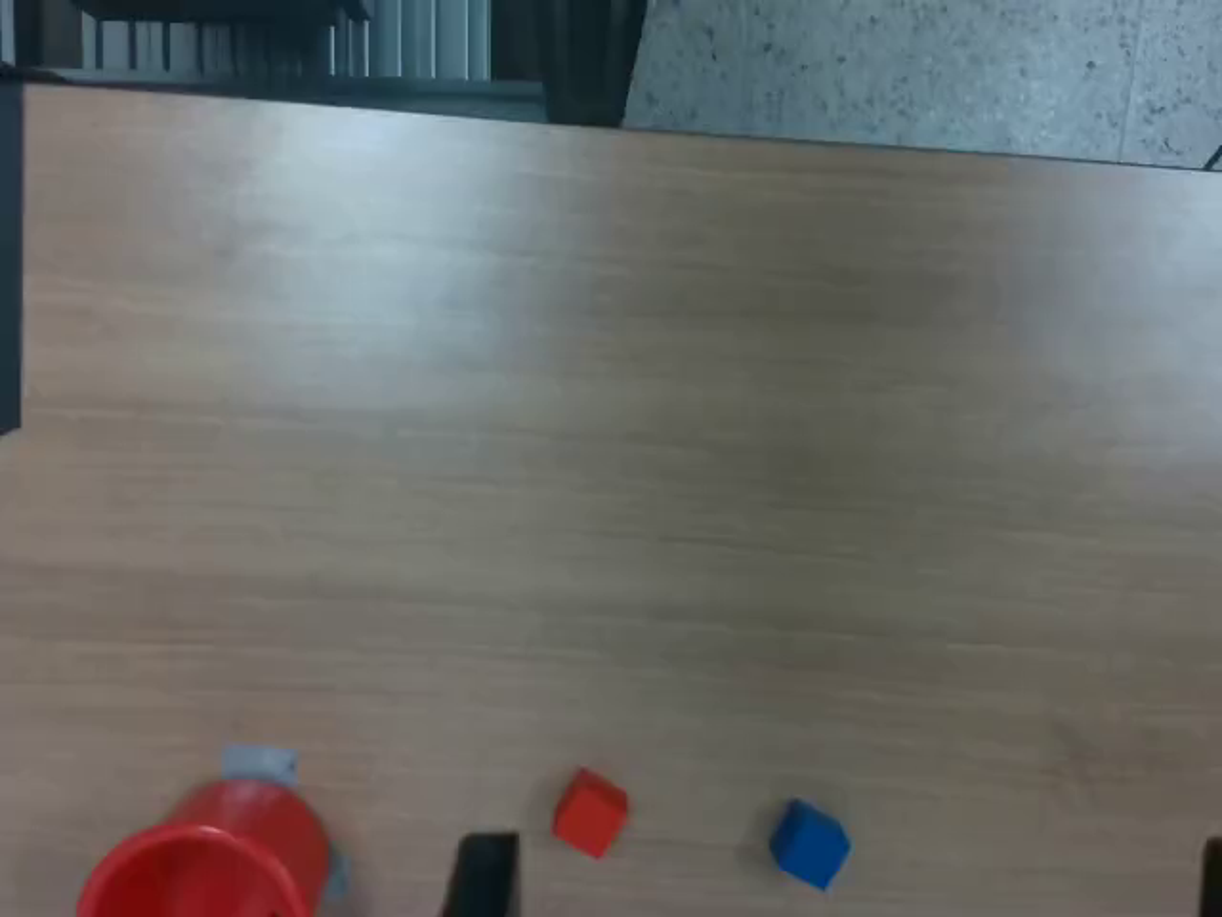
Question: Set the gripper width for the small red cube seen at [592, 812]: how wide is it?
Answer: 2.9 cm

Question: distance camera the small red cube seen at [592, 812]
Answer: 52.4 cm

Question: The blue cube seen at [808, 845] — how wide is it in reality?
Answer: 3.3 cm

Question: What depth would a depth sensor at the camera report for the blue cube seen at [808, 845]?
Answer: 52.8 cm

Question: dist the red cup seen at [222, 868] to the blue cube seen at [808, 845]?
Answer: 26.9 cm

